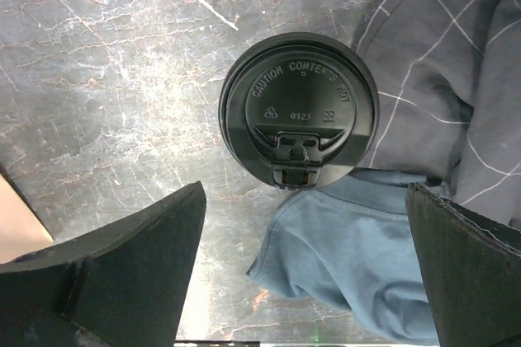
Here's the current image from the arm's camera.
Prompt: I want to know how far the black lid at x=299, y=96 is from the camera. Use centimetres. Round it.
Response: 18 centimetres, roughly.

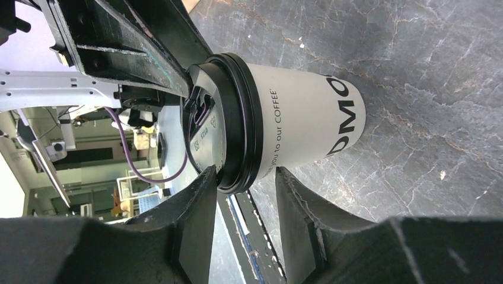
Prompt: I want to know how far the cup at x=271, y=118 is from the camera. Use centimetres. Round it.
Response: 13 centimetres, roughly.

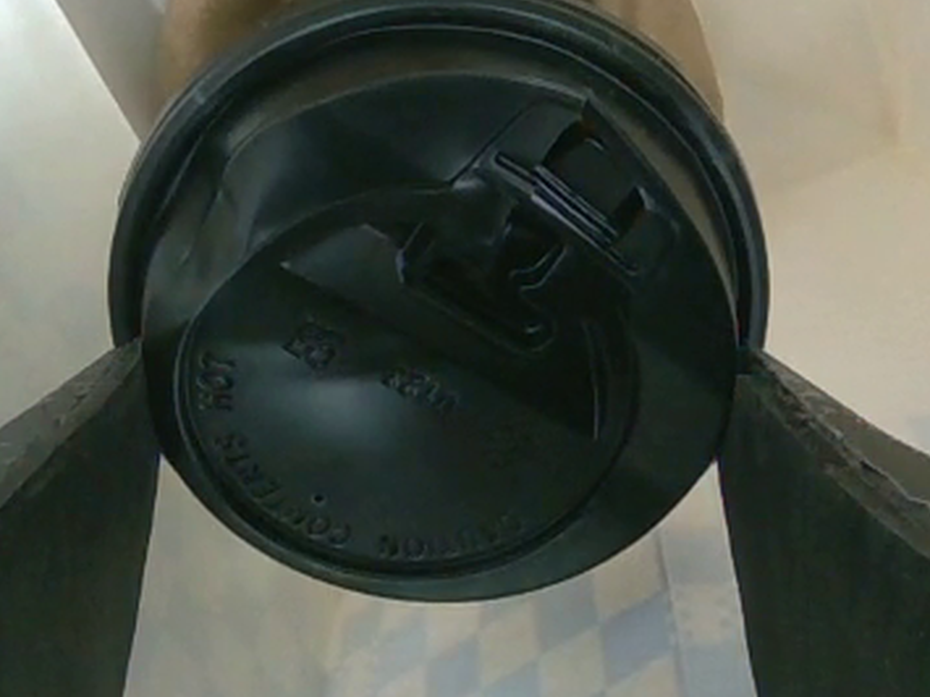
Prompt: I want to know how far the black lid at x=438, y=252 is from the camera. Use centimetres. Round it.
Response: 13 centimetres, roughly.

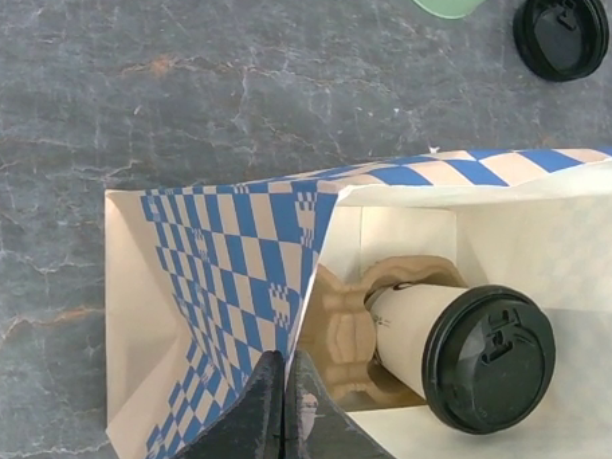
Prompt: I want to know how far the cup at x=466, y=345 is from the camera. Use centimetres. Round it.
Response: 32 centimetres, roughly.

